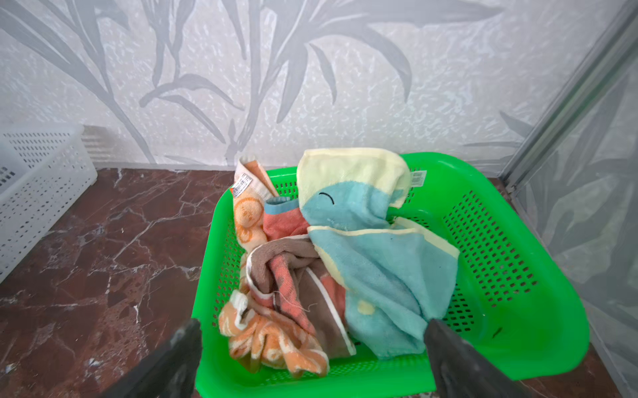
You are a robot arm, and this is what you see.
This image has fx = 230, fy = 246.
Measured left/right from the fingertips, the towels near (318,264) sit 13 mm to the right.
The towels near (318,264) appear at a camera distance of 303 mm.
